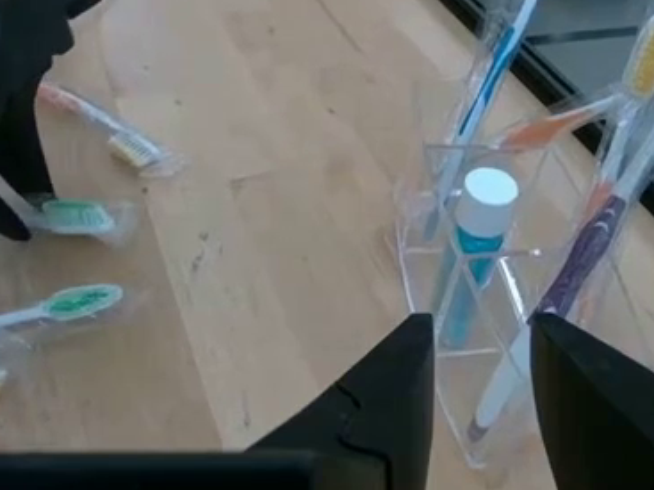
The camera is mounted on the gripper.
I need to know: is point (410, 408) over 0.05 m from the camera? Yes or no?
Yes
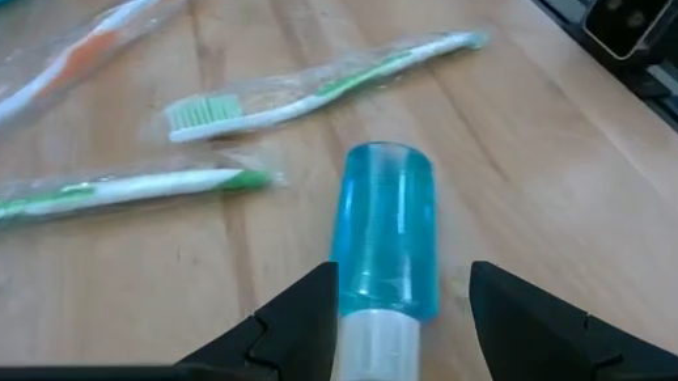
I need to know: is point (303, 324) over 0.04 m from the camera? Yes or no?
Yes
